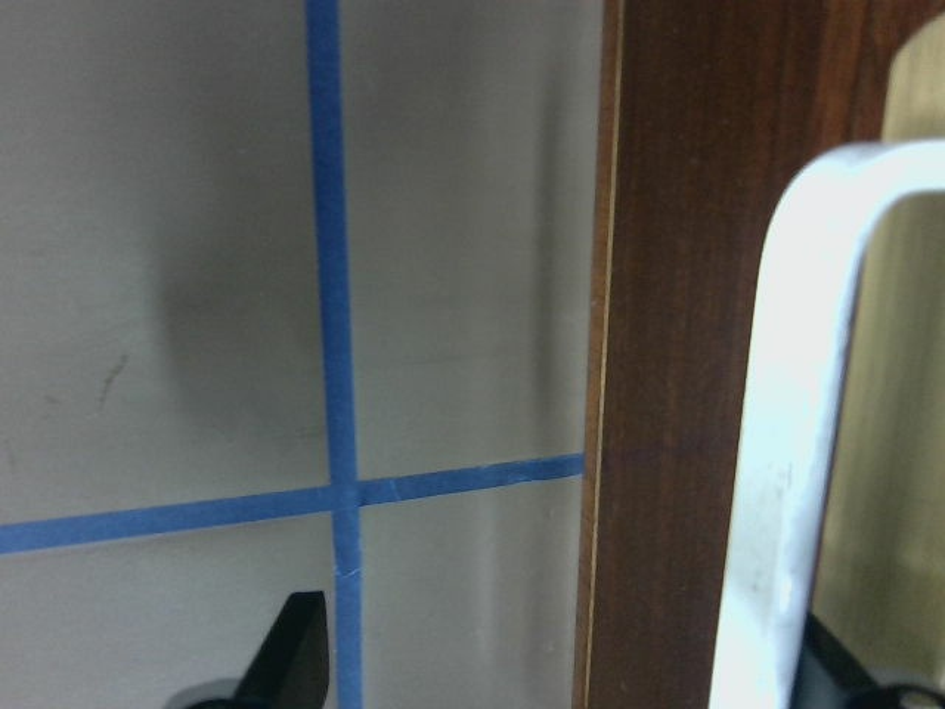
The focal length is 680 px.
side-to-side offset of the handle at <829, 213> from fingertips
4.7 cm right.

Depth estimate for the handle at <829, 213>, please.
11.5 cm.

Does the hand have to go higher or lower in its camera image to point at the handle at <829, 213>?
Up.

